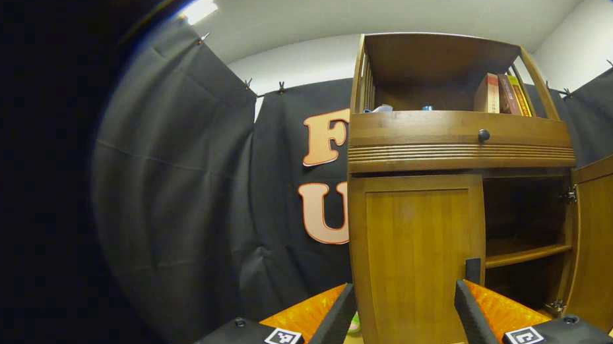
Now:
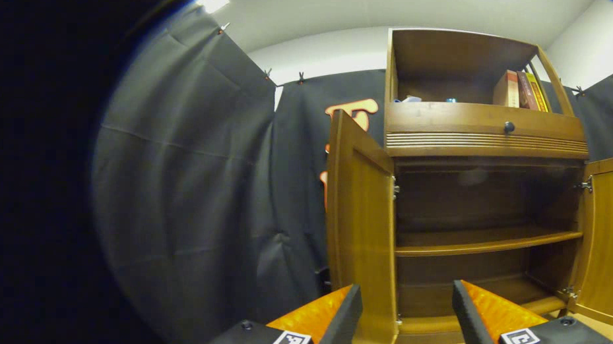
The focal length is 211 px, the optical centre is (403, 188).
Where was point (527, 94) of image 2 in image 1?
[509, 98]
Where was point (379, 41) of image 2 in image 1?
[356, 48]
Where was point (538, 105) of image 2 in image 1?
[521, 109]
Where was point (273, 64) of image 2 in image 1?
[253, 74]
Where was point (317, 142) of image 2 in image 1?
[296, 154]
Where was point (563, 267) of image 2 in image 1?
[551, 281]
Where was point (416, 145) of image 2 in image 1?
[379, 159]
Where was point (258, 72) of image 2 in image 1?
[237, 83]
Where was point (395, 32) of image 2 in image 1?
[367, 38]
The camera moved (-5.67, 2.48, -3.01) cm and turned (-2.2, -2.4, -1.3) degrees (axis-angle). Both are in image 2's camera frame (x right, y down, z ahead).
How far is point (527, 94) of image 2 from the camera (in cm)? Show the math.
In image 1: (509, 98)
Lens distortion: too large to triangulate
Depth by eye ~ 61.7 cm
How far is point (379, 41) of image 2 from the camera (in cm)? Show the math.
In image 1: (356, 48)
Lens distortion: too large to triangulate
Depth by eye ~ 129.2 cm
